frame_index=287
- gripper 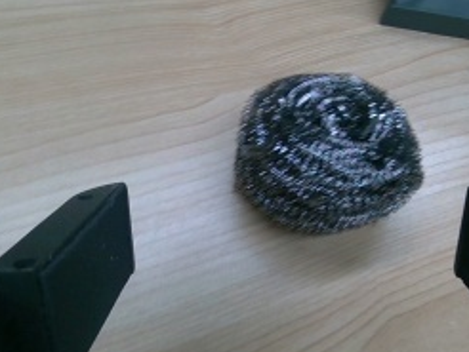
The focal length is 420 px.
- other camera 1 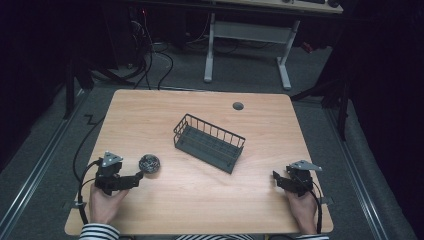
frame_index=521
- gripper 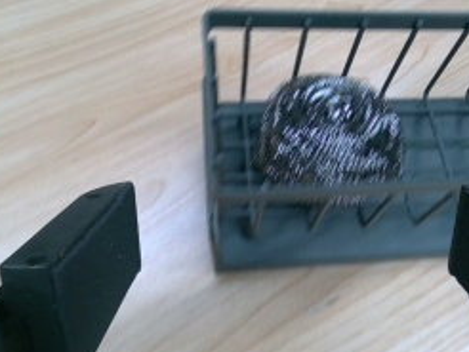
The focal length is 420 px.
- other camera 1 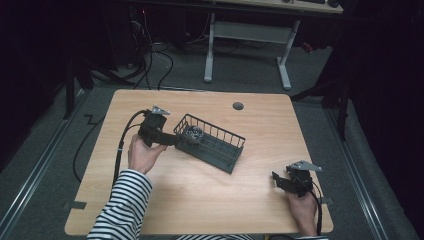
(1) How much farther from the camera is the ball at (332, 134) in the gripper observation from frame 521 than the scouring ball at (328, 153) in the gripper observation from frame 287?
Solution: 4 cm
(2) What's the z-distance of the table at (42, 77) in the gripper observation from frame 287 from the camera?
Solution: 19 cm
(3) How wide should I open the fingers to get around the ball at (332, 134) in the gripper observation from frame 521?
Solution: 6 cm
